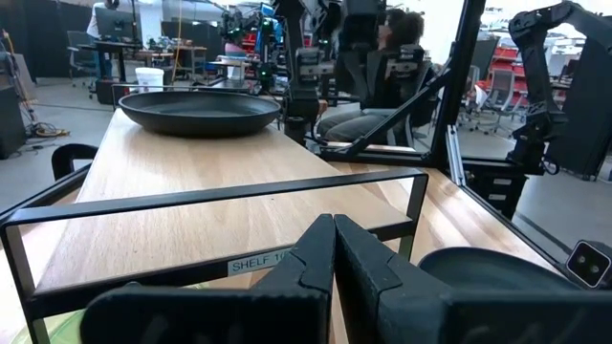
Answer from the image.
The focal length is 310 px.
(1) Relative to the gripper's current aim, how far over and up or down is the dark plate seen at (470, 268)?
Solution: 0.194 metres right; 0.187 metres down
(2) How far is the dark plate seen at (470, 268) beyond where the jaws currently end, along the gripper axis?
Solution: 0.229 metres
